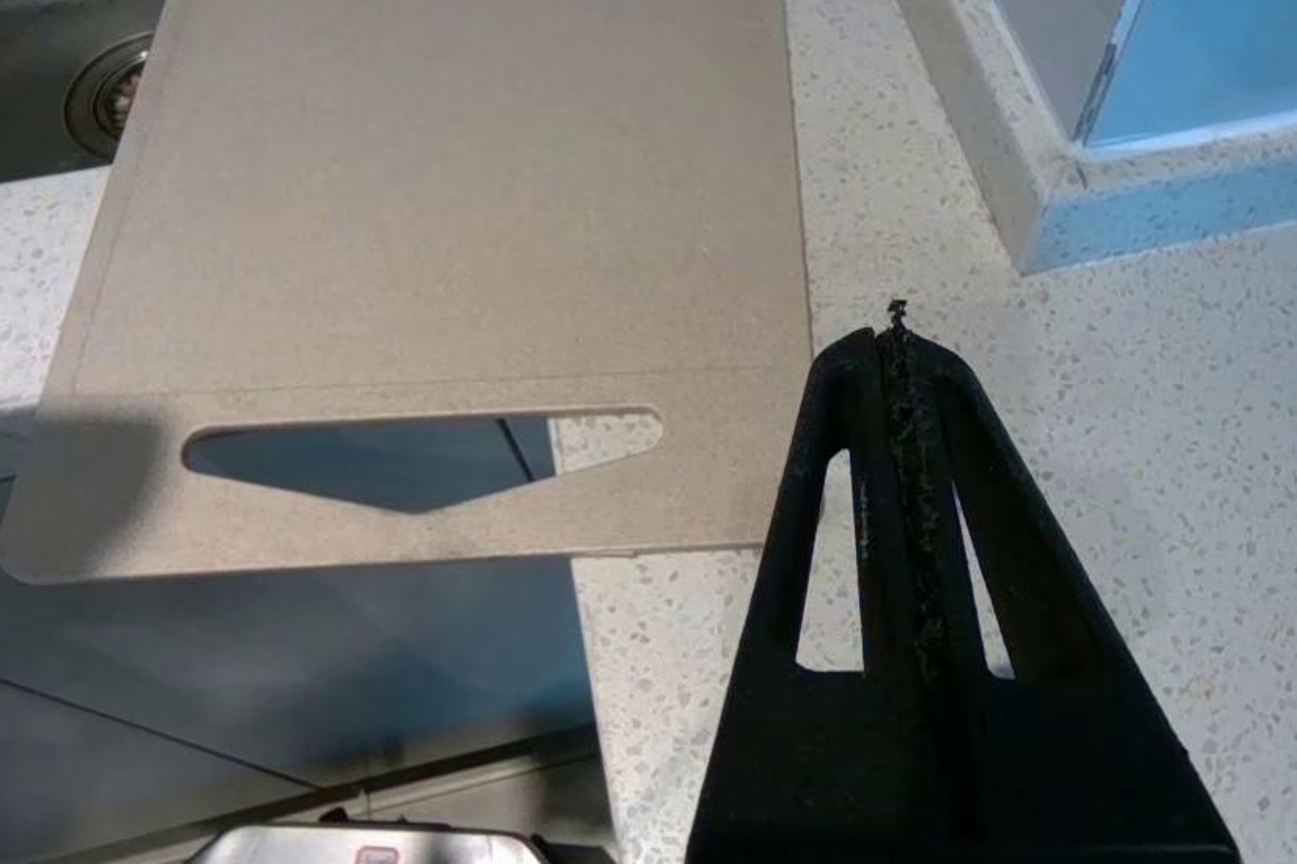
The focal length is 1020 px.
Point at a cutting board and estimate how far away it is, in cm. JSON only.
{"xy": [449, 217], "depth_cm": 36.7}
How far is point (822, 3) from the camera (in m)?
0.421
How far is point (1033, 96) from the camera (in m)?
0.336
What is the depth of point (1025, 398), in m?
0.339
